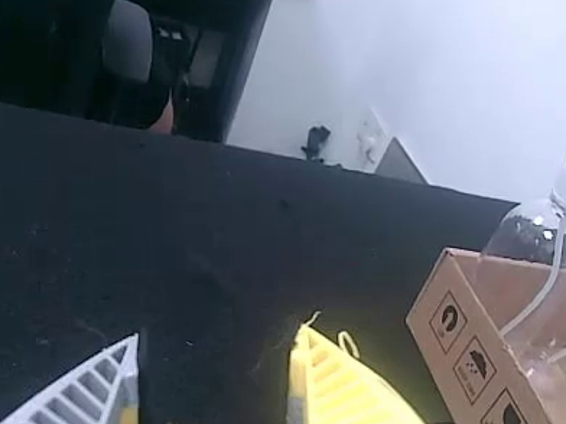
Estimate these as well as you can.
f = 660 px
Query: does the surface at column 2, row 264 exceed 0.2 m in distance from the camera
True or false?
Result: True.
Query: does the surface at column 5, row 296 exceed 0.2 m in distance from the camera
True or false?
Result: True.
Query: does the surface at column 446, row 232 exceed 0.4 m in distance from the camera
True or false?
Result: True.
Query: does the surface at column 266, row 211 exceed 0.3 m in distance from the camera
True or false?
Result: True.
